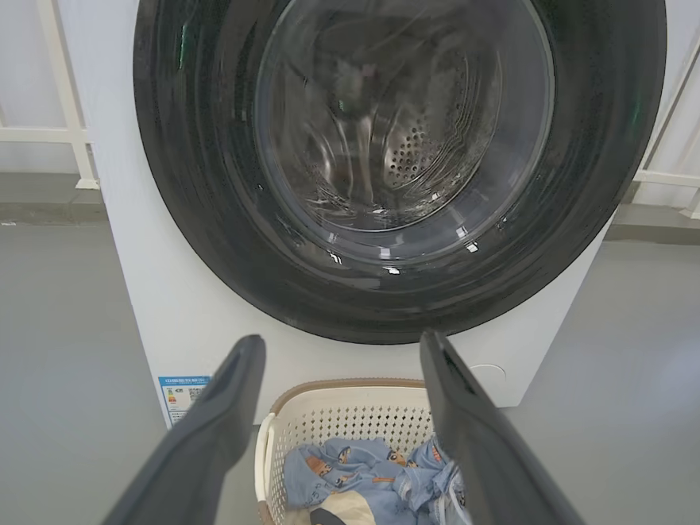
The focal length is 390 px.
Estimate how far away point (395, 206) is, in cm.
48.7
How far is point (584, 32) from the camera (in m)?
0.332
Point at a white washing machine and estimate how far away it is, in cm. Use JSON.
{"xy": [366, 153], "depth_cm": 45.3}
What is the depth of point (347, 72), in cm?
39.4
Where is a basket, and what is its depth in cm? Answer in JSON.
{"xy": [352, 407], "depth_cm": 55.2}
